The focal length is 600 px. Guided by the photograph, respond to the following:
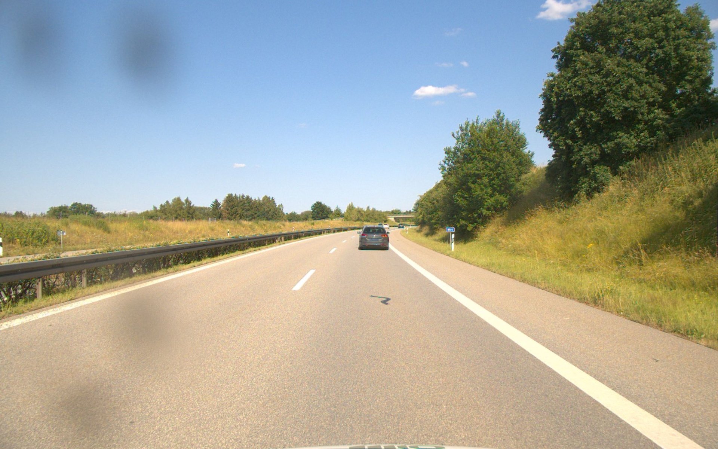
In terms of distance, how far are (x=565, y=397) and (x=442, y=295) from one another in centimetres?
769

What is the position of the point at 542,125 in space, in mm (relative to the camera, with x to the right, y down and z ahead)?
(9344, -4753, 31722)

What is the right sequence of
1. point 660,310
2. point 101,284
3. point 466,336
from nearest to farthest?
point 466,336 → point 660,310 → point 101,284

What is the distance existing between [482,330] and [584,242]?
15969mm

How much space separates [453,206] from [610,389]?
4481 centimetres

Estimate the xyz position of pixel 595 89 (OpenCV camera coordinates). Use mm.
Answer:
(10950, -5954, 28735)

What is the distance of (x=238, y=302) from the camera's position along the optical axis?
11.5m

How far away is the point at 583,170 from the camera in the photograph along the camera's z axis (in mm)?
31155

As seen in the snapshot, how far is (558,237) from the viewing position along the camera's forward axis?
26.2 m

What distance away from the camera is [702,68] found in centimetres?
2879

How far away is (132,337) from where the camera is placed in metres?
7.88

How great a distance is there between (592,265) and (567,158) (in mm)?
12766

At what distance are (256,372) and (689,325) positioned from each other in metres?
6.46

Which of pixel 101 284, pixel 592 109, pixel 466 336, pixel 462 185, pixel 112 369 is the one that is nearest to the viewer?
pixel 112 369

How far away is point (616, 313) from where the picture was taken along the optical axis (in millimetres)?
10516

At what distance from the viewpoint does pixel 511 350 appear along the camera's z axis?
7511 mm

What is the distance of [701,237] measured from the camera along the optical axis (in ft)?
55.0

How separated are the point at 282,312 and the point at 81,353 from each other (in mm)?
3749

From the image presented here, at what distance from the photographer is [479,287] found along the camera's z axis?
14.5 meters

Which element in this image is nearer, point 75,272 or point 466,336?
point 466,336

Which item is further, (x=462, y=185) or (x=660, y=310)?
(x=462, y=185)

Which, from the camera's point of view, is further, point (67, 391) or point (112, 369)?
point (112, 369)

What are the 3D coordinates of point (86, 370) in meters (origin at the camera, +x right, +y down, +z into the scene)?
(-2.83, 1.46, 6.16)
